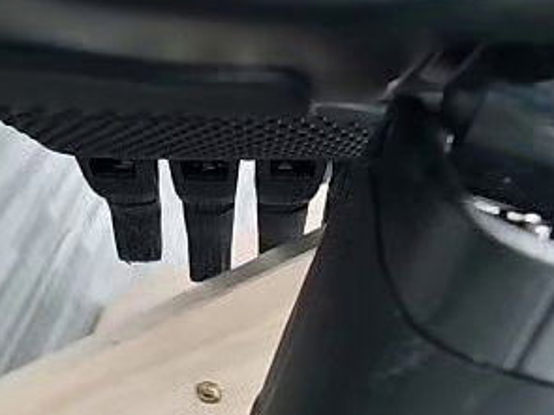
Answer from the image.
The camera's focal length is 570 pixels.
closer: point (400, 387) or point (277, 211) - point (400, 387)
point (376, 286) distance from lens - 6 centimeters
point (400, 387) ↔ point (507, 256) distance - 2 centimeters
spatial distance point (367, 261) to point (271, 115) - 2 centimeters
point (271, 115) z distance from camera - 6 centimeters
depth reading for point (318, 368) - 7 centimeters
